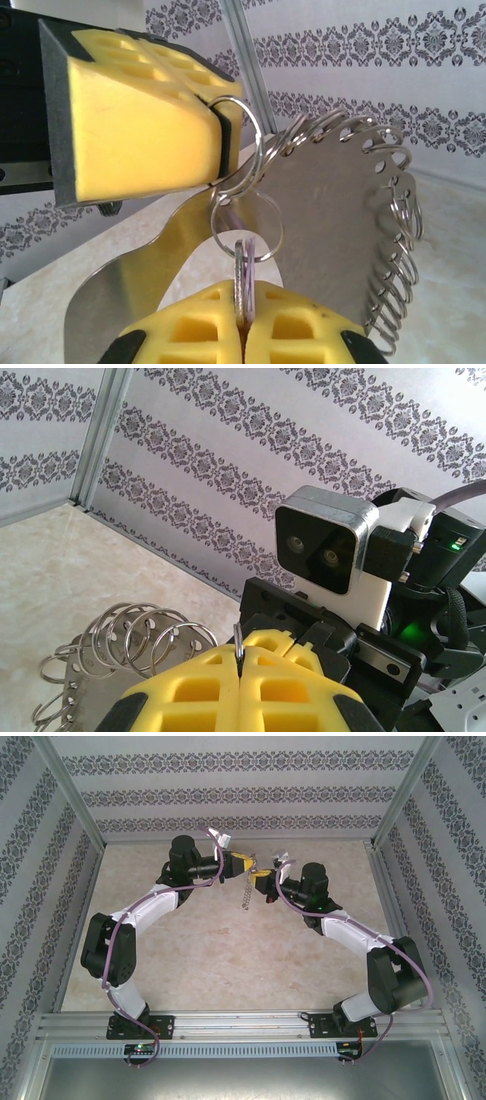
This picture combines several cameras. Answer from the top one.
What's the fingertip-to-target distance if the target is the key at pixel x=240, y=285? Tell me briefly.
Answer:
2.3 cm away.
